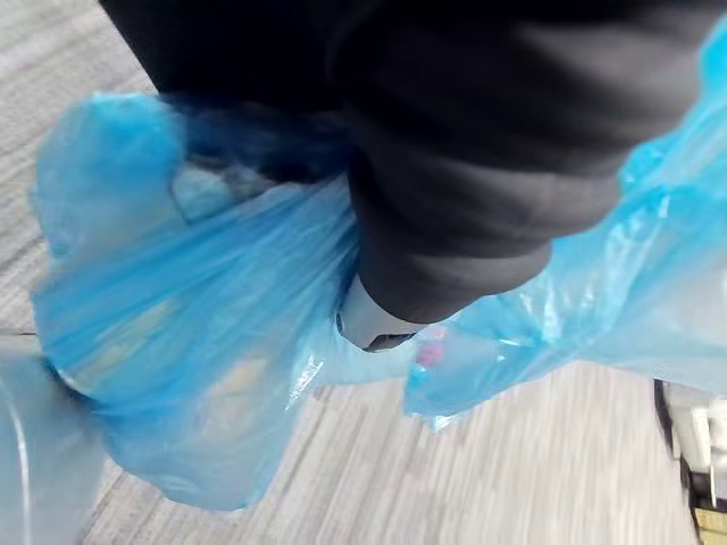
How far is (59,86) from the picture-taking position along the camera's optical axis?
0.530 metres

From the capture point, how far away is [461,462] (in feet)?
3.558

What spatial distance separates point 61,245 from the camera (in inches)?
3.63

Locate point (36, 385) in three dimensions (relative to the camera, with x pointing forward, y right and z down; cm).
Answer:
(10.4, -10.2, 3.1)

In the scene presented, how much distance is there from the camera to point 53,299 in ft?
0.304

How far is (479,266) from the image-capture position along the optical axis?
6.4 cm

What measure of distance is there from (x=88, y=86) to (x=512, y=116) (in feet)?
2.513

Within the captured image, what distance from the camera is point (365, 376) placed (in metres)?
0.133

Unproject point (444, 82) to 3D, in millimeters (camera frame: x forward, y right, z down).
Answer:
(44, 9, -26)

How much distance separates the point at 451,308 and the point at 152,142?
0.256ft

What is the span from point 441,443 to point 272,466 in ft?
3.318

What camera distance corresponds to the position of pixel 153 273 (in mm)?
90

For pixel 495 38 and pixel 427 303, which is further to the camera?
pixel 427 303

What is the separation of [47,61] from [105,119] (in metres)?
0.700

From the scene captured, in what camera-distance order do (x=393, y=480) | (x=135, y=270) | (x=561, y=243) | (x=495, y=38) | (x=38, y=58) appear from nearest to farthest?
1. (x=495, y=38)
2. (x=135, y=270)
3. (x=561, y=243)
4. (x=38, y=58)
5. (x=393, y=480)

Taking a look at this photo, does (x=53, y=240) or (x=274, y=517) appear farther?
(x=274, y=517)

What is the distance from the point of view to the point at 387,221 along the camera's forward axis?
6.4 cm

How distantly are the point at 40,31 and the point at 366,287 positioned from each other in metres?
0.787

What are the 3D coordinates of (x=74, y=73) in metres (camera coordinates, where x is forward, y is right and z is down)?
(0.545, -0.480, -0.339)

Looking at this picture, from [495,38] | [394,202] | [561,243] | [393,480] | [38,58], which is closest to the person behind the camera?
[495,38]

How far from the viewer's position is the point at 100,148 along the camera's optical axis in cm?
8.1

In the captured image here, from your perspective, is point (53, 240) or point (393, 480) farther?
point (393, 480)

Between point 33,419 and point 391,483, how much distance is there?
0.926 metres
